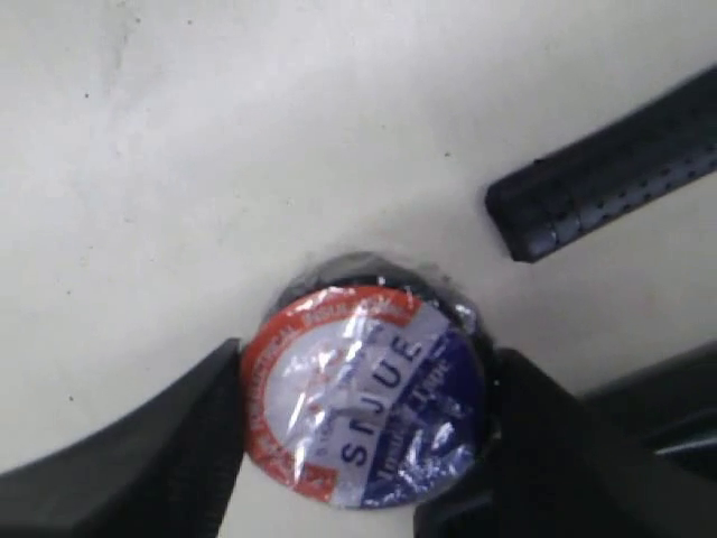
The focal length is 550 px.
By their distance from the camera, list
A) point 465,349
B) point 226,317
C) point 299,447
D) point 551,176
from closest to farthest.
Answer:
point 299,447
point 465,349
point 551,176
point 226,317

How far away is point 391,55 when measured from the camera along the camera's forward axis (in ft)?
0.46

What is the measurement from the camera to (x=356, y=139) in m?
0.15

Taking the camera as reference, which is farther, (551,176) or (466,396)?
(551,176)

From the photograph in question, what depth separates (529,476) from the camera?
0.10 m

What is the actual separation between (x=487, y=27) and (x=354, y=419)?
0.10 meters

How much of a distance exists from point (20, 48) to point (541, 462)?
0.16 m

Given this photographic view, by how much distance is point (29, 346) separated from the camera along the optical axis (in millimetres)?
171

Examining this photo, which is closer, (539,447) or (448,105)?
(539,447)

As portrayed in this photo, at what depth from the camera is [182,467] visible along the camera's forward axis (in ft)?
0.27

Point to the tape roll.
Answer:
(369, 395)

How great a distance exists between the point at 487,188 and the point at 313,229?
0.05 metres

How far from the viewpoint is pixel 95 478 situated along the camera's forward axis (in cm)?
7.0

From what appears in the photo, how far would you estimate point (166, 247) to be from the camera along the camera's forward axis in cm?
15.9

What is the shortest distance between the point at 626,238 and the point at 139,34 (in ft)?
0.46

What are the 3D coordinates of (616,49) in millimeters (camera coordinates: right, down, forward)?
(64, -49, 137)

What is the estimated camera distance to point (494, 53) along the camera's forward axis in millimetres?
139

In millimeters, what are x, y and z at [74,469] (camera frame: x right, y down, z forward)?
(-37, 29, 72)
